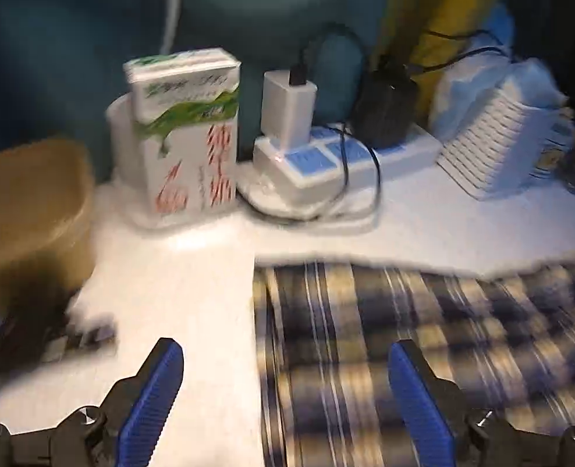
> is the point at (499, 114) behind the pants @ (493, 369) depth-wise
yes
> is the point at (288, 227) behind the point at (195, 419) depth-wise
yes
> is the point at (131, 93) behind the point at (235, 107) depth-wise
no
